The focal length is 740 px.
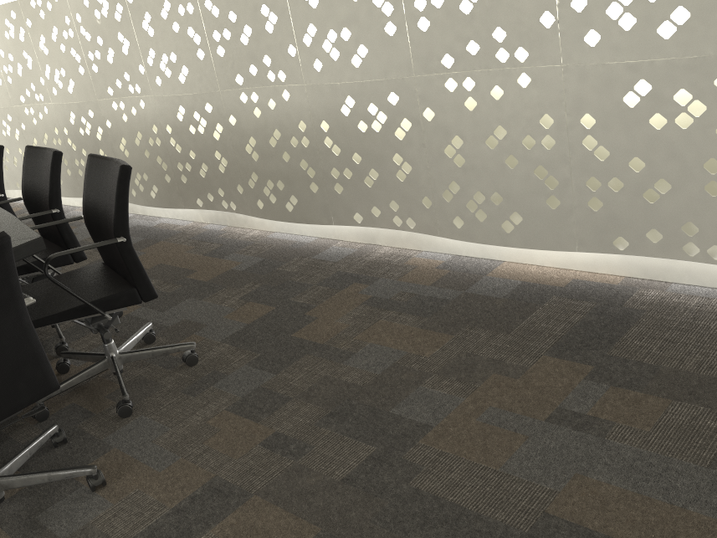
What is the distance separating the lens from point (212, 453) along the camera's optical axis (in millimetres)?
2078

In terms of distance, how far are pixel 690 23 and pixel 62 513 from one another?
2165 mm

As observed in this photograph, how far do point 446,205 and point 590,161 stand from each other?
633 millimetres

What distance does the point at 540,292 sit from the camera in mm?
2638

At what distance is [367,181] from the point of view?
3264 millimetres

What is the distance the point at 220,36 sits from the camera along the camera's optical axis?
139 inches

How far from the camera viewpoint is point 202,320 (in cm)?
295

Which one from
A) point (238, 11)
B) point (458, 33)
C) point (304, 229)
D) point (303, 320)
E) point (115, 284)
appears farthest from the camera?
point (304, 229)

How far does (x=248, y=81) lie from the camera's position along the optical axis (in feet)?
11.3

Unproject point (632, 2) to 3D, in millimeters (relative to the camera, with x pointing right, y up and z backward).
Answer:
(794, 773, -2167)

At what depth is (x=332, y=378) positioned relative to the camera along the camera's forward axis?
2.34m

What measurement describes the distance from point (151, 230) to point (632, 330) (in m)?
2.90

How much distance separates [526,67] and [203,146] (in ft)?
6.31

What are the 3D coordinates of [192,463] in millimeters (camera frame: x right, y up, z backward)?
(-461, -537, -2047)

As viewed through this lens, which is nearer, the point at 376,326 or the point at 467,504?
the point at 467,504

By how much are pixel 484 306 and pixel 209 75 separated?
1.85 m

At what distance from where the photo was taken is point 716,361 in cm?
205

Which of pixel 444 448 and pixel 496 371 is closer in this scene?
pixel 444 448

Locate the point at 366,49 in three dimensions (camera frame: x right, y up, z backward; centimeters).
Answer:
(3, 88, -298)

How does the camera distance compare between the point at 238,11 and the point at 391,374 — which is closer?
the point at 391,374

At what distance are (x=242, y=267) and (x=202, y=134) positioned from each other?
2.70ft

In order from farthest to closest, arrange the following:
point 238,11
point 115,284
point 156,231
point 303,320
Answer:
point 156,231
point 238,11
point 303,320
point 115,284

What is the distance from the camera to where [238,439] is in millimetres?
2115
